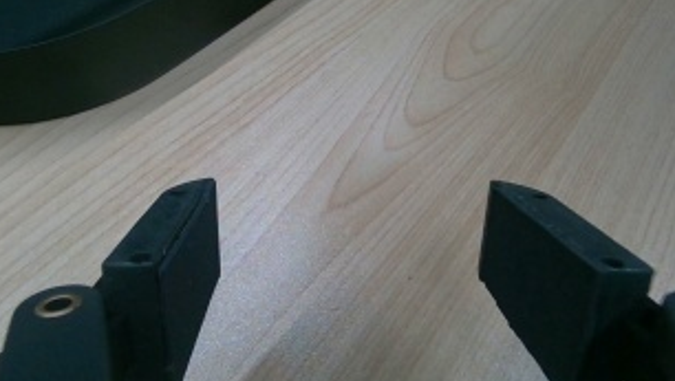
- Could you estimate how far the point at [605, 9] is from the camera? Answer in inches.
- ~8.5 in
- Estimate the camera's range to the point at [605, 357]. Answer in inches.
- ~2.8 in
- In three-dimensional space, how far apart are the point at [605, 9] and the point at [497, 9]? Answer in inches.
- ~1.8 in
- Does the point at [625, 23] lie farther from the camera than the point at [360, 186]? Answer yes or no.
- yes
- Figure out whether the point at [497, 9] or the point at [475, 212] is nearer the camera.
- the point at [475, 212]
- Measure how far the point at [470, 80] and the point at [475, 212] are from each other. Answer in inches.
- ~2.4 in
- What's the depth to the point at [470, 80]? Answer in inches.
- ~7.4 in
